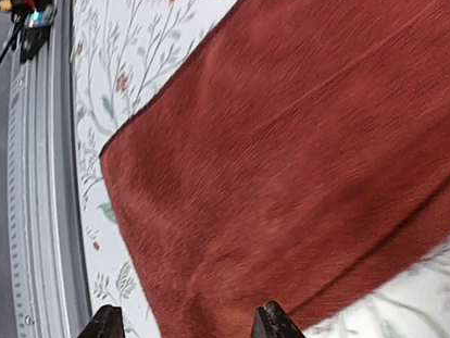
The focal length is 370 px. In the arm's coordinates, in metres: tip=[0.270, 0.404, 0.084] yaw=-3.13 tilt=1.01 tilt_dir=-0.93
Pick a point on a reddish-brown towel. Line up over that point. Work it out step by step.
Reddish-brown towel: pixel (347, 119)
Spot straight below the gripper: (297, 289)
Offset right in the picture ≈ 0.029 m
Offset up in the picture ≈ 0.067 m
Picture right, in the arm's axes = (cos(yaw), sin(yaw)) = (cos(-3.13), sin(-3.13)) = (-1.000, -0.012)
Picture up, in the arm's axes = (-sin(yaw), cos(yaw)) = (0.012, -1.000)
Move = offset right × picture right + offset up × picture up = 0.029 × (-1.000, -0.012) + 0.067 × (0.012, -1.000) = (-0.028, -0.067) m
Goal = tip + move = (0.270, 0.404) + (-0.028, -0.067) = (0.242, 0.337) m
Length of the move = √((-0.028)² + (-0.067)²) = 0.073 m
Lined up before moving (within 0.02 m)? 0.073 ≥ 0.02, so no
